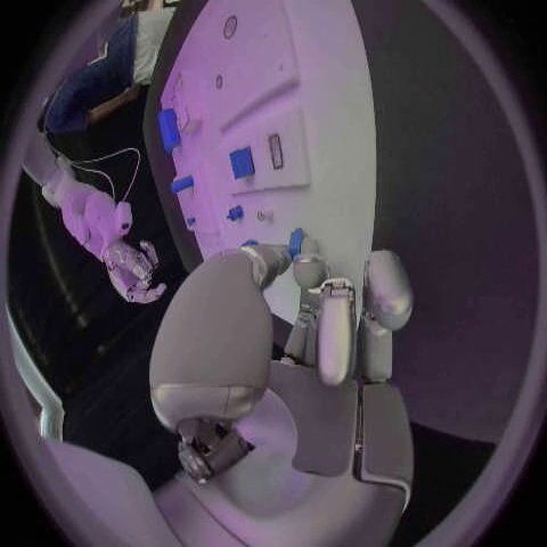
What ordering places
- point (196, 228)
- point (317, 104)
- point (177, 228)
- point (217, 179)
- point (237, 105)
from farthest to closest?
point (177, 228) → point (196, 228) → point (217, 179) → point (237, 105) → point (317, 104)

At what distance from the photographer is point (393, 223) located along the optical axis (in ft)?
0.30

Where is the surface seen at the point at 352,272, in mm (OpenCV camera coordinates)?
(69, 0, 129)

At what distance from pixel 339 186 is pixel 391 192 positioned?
0.04 m

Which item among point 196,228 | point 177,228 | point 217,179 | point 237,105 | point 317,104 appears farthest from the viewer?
point 177,228

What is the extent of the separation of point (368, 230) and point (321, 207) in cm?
4.1

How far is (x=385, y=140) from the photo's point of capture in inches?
2.77

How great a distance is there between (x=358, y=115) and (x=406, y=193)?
52 millimetres

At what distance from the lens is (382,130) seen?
0.224ft

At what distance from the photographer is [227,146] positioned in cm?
15.1

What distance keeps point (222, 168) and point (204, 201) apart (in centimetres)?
8.2

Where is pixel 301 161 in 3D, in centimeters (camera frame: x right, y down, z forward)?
(2.0, -7.0, 10.7)

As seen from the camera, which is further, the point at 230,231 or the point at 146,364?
the point at 146,364

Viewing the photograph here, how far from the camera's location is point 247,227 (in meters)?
0.20

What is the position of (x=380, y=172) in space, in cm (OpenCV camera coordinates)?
(7.0, -5.5, 8.2)

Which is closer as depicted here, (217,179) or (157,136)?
(217,179)

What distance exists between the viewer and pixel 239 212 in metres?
0.19

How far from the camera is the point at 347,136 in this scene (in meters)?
0.08

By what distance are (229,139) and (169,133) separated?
6.54 inches

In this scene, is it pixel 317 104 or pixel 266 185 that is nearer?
pixel 317 104

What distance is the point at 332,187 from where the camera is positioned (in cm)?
10.8

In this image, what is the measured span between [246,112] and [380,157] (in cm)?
12.3

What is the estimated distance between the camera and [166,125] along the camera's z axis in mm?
184
